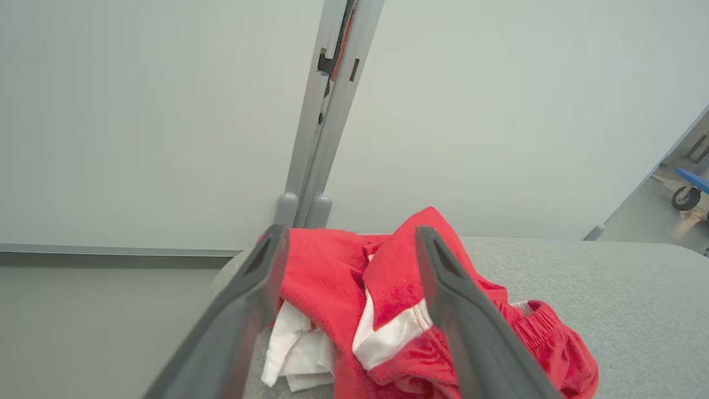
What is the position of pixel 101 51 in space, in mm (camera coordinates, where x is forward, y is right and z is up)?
(366, -308, 181)

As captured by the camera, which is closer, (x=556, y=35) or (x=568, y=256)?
(x=568, y=256)

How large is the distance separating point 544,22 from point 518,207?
1.380 ft

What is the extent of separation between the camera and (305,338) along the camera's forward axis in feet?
0.61

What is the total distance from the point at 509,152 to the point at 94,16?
708mm

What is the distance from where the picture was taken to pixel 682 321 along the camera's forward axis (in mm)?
391

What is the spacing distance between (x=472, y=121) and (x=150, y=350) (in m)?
0.66

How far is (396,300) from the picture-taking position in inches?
6.17

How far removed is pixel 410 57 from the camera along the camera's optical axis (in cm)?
49.0

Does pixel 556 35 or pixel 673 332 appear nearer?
pixel 673 332

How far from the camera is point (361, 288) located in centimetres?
17.3

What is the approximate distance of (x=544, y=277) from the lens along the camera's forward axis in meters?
0.38

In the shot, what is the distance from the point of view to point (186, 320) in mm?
519

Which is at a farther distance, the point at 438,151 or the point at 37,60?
the point at 438,151

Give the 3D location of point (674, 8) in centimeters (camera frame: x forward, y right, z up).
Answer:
(56.3, 57.6, 34.5)

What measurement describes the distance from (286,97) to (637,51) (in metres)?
0.66

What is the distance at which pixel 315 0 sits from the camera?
16.17 inches
